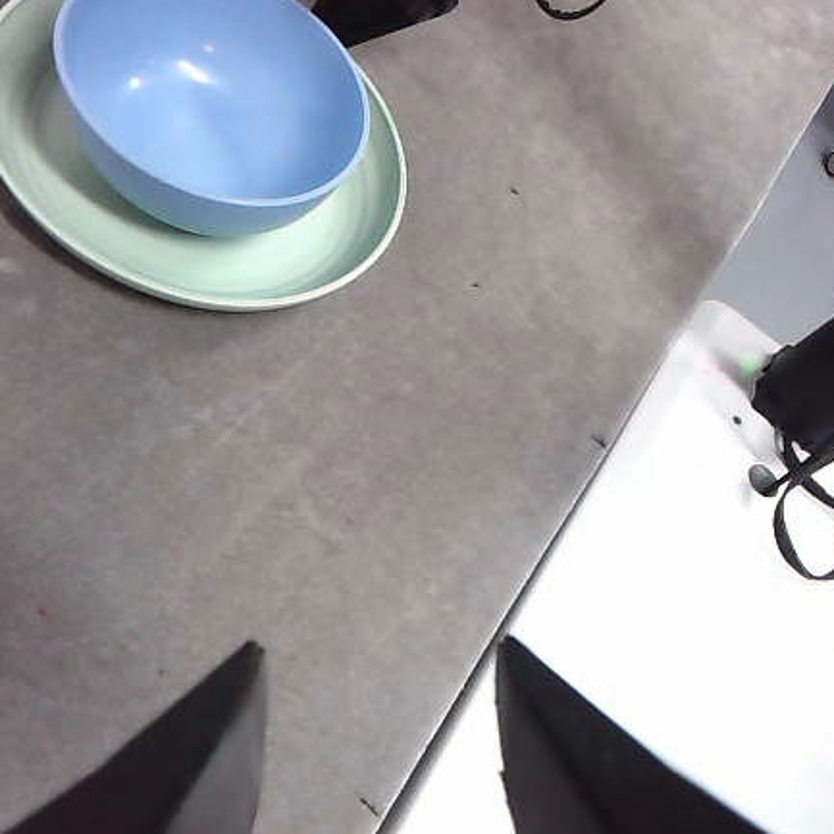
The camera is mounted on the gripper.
What is the current distance between the fingertips and the bowl near <212, 106>? Roughly is fine. Spell it out. Answer: Thirty-eight centimetres.
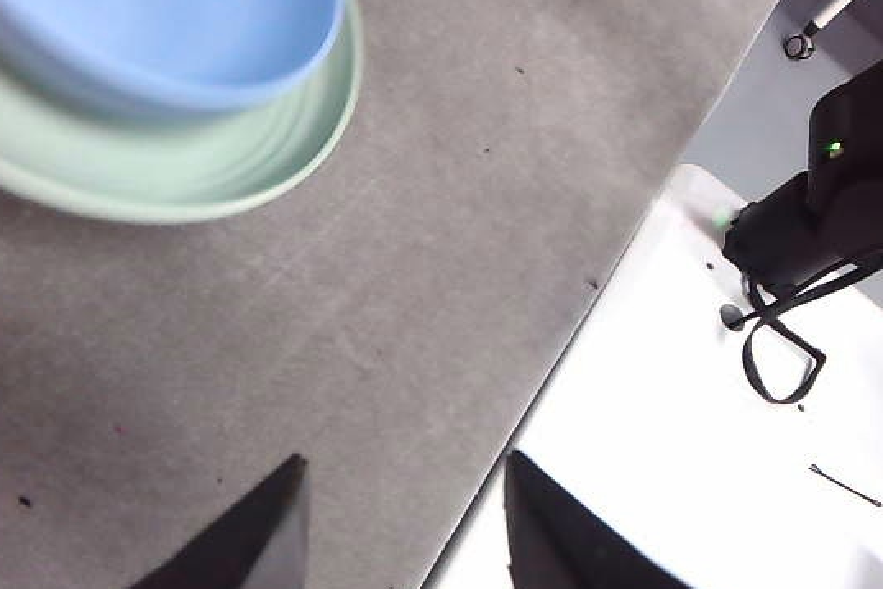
What is the current distance between the fingertips and the plate near <120, 166>? Roughly is fine. Spell it out. Answer: Twenty-five centimetres.
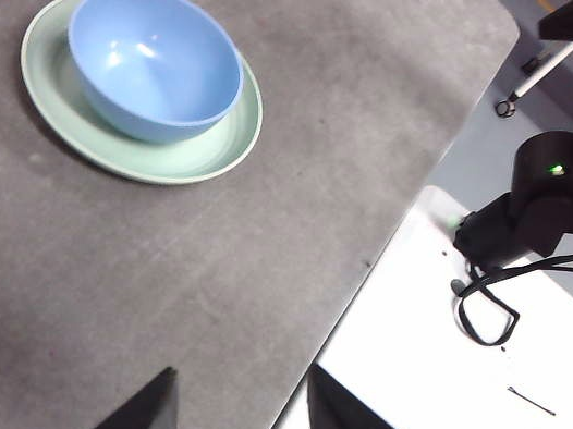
What is the current distance between the fingertips and the plate near <215, 152>? Roughly is fine. Spell it out. Answer: Thirty-four centimetres.
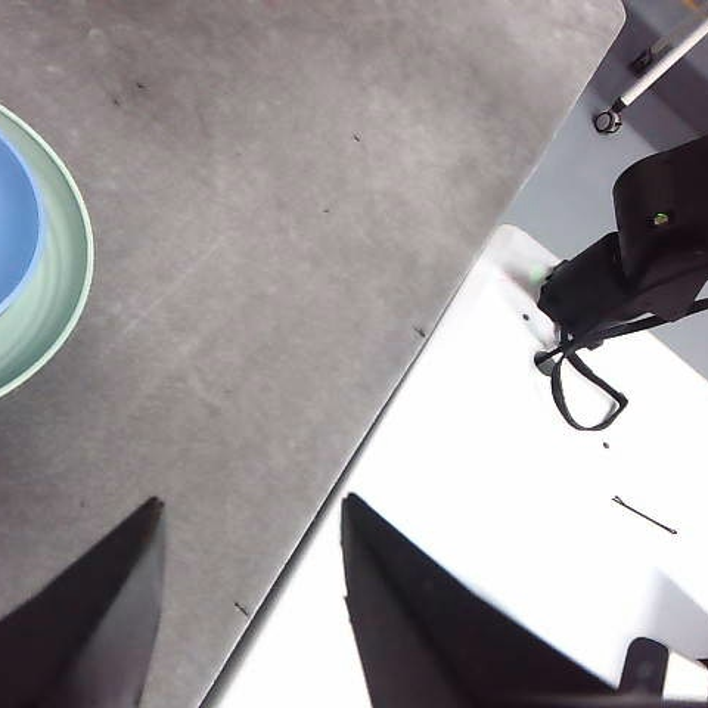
What is the current distance between the fingertips and the strap near <571, 396>? Roughly is fine. Spell it out. Answer: Forty-two centimetres.
